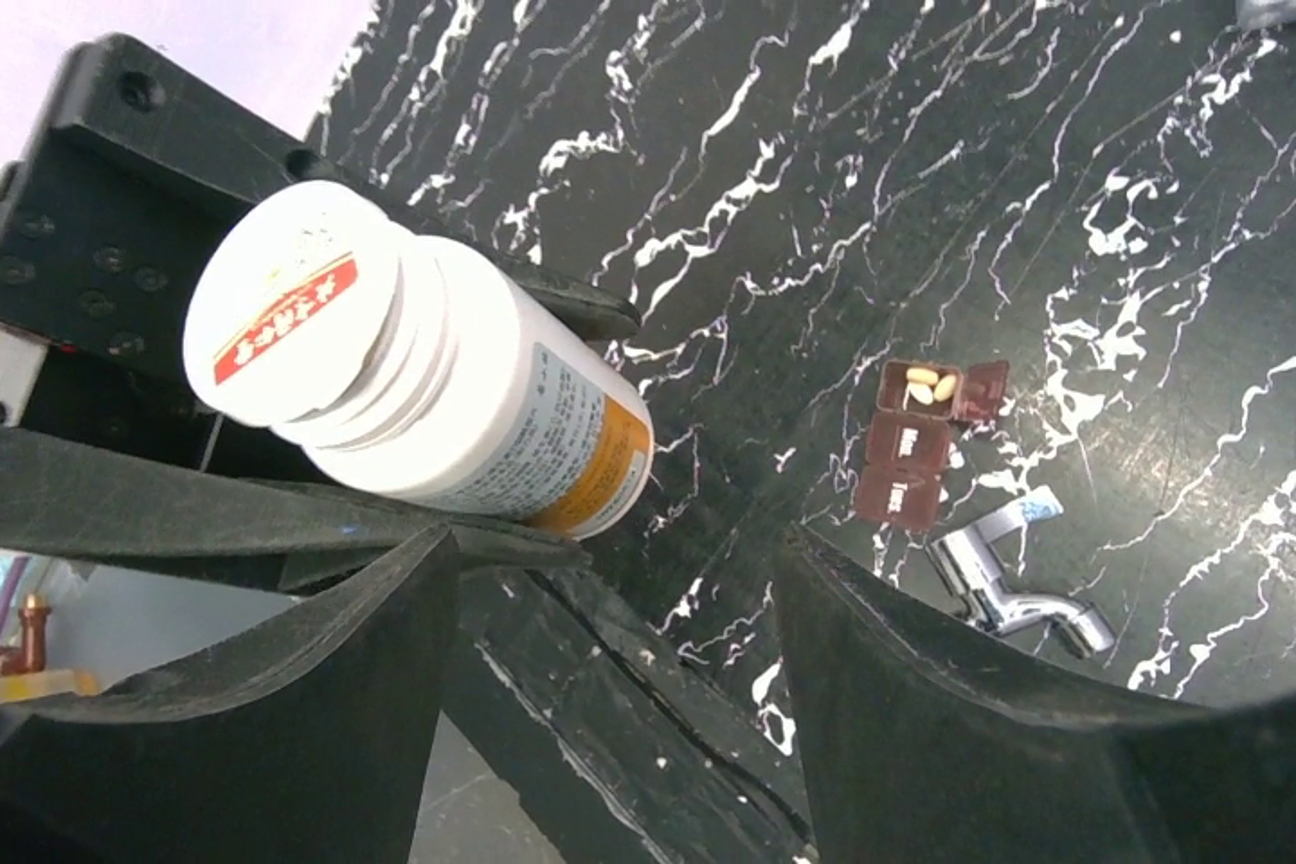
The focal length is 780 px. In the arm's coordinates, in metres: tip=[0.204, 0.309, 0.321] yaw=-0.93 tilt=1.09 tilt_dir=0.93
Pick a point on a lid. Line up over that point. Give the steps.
Lid: at (290, 301)
Where the gripper would land: (888, 544)
Offset right in the picture ≈ -0.025 m
Offset up in the picture ≈ 0.035 m
Picture right, in the arm's axes = (cos(yaw), sin(yaw)) = (cos(-0.93), sin(-0.93)) = (0.598, -0.802)
Picture up, in the arm's axes = (-sin(yaw), cos(yaw)) = (0.802, 0.598)
Move = offset right × picture right + offset up × picture up = -0.025 × (0.598, -0.802) + 0.035 × (0.802, 0.598) = (0.013, 0.041) m
Target = tip + move = (0.204, 0.309) + (0.013, 0.041) = (0.217, 0.350) m
Distance to move = √(0.013² + 0.041²) = 0.043 m
Lined up already (within 0.02 m)? 0.043 ≥ 0.02, so no
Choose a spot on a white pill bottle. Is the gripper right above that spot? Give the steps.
White pill bottle: at (371, 346)
Where the gripper would land: (888, 544)
Offset right in the picture ≈ -0.012 m
Offset up in the picture ≈ 0.027 m
Picture right, in the arm's axes = (cos(yaw), sin(yaw)) = (cos(-0.93), sin(-0.93)) = (0.598, -0.802)
Picture up, in the arm's axes = (-sin(yaw), cos(yaw)) = (0.802, 0.598)
Move = offset right × picture right + offset up × picture up = -0.012 × (0.598, -0.802) + 0.027 × (0.802, 0.598) = (0.014, 0.026) m
Target = tip + move = (0.204, 0.309) + (0.014, 0.026) = (0.218, 0.335) m
Distance to move = √(0.014² + 0.026²) = 0.030 m
Lined up (within 0.02 m)? 0.030 ≥ 0.02, so no
